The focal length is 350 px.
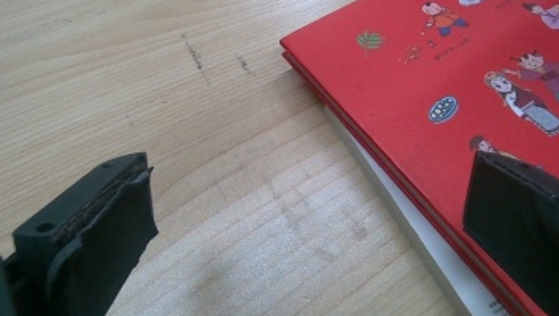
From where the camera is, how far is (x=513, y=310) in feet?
0.36

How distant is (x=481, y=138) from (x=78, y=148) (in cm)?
17.1

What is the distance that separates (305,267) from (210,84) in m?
0.10

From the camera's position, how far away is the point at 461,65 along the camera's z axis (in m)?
0.14

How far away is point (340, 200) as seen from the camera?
14.2cm

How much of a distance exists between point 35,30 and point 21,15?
0.066 ft

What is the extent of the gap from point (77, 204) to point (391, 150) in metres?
0.10

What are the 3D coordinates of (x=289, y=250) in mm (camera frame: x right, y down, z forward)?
(4, 35, 134)

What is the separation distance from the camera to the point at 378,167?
13.7 cm

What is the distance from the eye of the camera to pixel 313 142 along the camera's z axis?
0.16m

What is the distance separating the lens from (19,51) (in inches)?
7.41

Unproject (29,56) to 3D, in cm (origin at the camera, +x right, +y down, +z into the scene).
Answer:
(-14.0, -5.7, 18.6)

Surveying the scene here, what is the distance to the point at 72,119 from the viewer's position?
0.17m

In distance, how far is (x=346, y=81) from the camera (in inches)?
5.65

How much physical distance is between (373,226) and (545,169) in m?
0.06

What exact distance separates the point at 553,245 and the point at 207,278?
105 mm

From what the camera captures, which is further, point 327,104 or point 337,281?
point 327,104

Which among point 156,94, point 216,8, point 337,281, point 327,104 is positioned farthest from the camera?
point 216,8

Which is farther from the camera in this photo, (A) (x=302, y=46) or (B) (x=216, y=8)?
(B) (x=216, y=8)

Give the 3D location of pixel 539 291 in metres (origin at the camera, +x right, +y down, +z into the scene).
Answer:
(0.053, 0.027, 0.072)

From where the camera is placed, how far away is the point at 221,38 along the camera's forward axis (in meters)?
0.19

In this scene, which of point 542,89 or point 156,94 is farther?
point 156,94

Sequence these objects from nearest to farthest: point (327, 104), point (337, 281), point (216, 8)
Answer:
point (337, 281) < point (327, 104) < point (216, 8)
